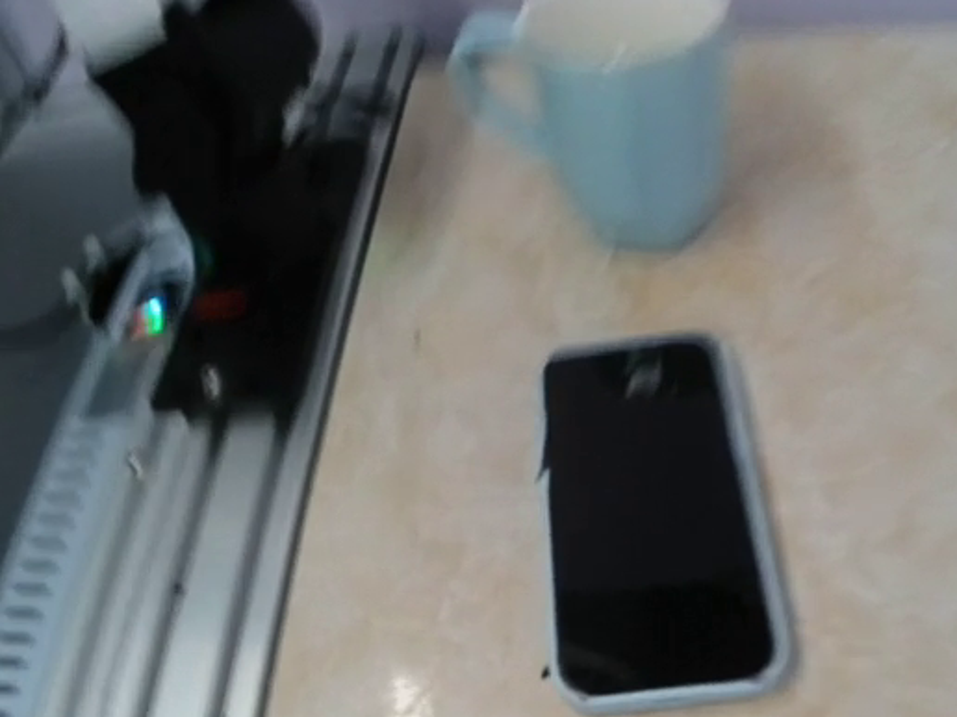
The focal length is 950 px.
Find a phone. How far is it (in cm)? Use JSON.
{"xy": [670, 593], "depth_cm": 30.9}
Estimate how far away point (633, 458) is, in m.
0.342
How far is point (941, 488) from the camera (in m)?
0.329
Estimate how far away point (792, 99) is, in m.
0.483
